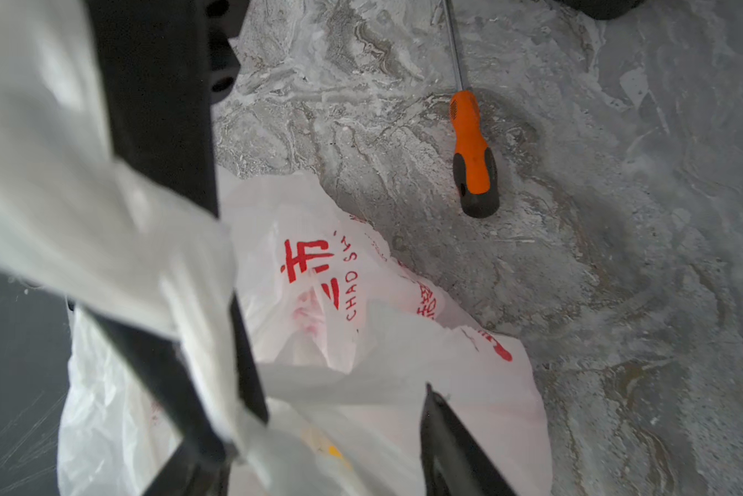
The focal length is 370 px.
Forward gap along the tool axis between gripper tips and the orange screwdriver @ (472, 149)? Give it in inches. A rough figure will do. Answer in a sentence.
The forward offset of the orange screwdriver @ (472, 149) from the gripper's fingertips along the gripper's axis is 9 inches.
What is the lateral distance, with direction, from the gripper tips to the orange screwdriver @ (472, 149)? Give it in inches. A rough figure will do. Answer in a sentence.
Taken left-right from the claw, the orange screwdriver @ (472, 149) is located 5 inches to the right.
